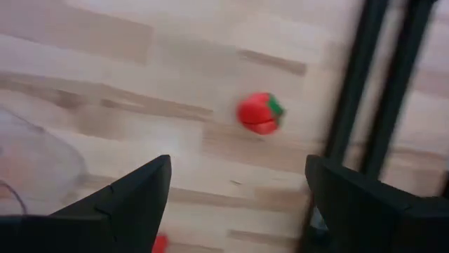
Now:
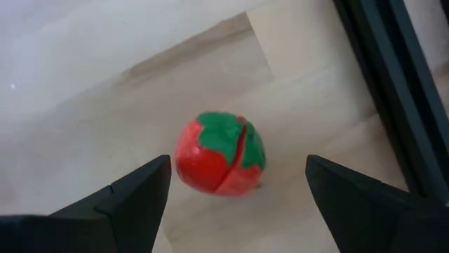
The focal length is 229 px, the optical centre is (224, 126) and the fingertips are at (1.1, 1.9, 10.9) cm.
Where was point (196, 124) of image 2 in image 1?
[267, 95]
